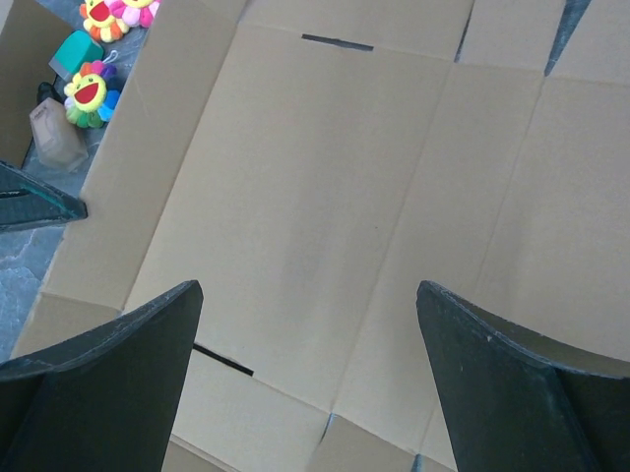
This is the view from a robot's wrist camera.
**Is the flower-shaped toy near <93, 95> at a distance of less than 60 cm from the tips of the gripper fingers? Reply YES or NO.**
YES.

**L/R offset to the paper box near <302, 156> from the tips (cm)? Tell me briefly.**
Around 0.5 cm left.

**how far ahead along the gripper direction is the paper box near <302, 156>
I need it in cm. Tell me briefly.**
16.1 cm in the pointing direction.

